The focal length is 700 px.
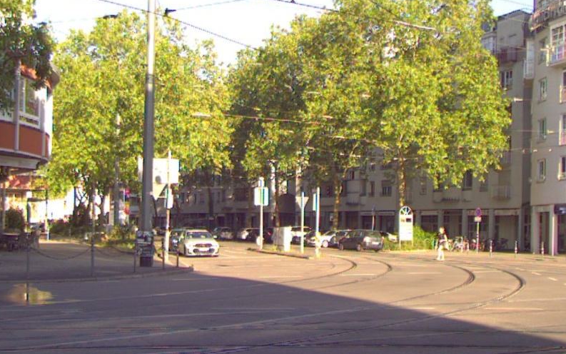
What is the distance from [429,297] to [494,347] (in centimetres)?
569

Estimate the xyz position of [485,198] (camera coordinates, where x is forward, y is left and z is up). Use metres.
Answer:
(63.38, -17.70, -1.86)

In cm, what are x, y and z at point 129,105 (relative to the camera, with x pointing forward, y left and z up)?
(3230, 715, 318)

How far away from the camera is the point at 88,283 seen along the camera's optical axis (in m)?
15.9

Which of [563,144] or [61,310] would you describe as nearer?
[61,310]

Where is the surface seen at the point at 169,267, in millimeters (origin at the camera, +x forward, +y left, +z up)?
(22902, 3780, -2880)

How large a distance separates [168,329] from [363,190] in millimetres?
71112

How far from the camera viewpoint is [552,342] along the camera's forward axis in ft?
30.2

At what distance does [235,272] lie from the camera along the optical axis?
20589 millimetres

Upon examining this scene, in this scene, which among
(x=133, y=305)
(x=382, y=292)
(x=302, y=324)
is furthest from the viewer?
(x=382, y=292)

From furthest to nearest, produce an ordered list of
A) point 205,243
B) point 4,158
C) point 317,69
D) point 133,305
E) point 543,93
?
1. point 317,69
2. point 543,93
3. point 205,243
4. point 4,158
5. point 133,305

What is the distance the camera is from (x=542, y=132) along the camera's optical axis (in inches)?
2004

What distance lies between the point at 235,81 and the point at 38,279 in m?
63.5

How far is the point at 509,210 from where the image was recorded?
213ft

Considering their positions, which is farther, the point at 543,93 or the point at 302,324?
the point at 543,93

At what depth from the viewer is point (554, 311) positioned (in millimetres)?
12311

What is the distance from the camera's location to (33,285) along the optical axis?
49.8ft

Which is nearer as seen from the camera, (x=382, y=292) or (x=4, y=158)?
(x=382, y=292)

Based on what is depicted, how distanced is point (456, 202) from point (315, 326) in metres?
58.8

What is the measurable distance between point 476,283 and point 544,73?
36.8 meters

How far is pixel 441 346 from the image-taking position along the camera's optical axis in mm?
8464

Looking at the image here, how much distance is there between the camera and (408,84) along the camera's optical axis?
4586 centimetres

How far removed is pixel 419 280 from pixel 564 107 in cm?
3462
